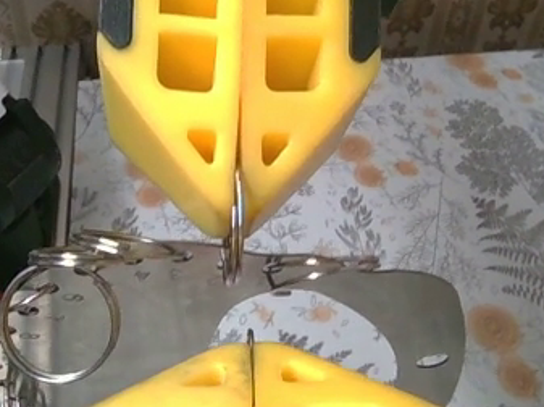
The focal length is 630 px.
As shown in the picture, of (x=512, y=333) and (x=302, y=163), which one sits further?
(x=512, y=333)

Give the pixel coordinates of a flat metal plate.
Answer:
[368, 307]

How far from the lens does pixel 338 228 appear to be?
555 mm

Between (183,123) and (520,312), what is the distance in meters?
0.463

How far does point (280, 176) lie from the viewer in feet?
0.362

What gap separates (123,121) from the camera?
11.5 centimetres

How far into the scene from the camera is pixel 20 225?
0.439m

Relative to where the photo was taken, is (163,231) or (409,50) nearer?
(163,231)

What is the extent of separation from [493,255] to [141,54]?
0.491 metres

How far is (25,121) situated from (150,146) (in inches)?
13.40

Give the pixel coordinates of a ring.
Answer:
(233,230)

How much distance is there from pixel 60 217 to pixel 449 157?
371mm

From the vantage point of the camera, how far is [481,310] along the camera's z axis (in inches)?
19.98

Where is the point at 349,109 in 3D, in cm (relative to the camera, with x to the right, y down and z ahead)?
(1.4, -1.7, 11.4)

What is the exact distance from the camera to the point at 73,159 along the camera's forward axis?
1.946ft

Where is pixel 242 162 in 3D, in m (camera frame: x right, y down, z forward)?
(-0.005, -0.007, 0.109)

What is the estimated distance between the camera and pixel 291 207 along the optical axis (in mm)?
568

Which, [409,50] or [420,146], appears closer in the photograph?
[420,146]

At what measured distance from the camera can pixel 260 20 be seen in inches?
4.30
